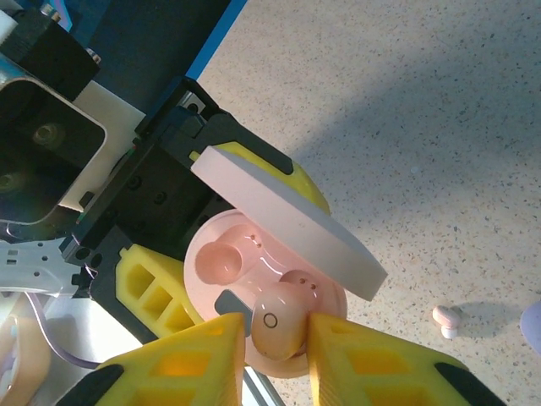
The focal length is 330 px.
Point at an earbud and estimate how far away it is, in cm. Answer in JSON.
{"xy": [282, 306], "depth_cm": 9.1}
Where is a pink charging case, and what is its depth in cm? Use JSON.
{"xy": [271, 260], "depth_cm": 10.5}
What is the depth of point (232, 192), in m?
0.08
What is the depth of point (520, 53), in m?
0.31
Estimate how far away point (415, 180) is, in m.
0.34
